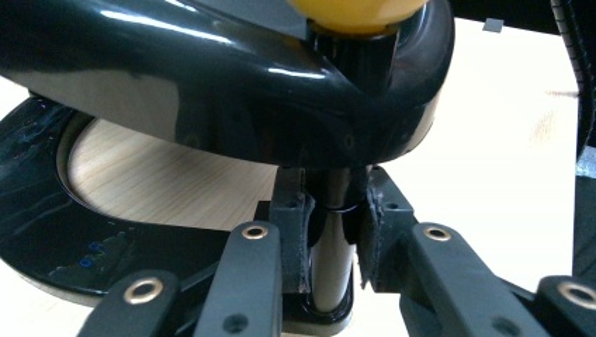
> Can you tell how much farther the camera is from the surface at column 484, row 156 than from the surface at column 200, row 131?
About 14.9 cm.
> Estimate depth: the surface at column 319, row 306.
About 10.2 cm.
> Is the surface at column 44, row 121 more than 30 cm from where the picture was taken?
No.
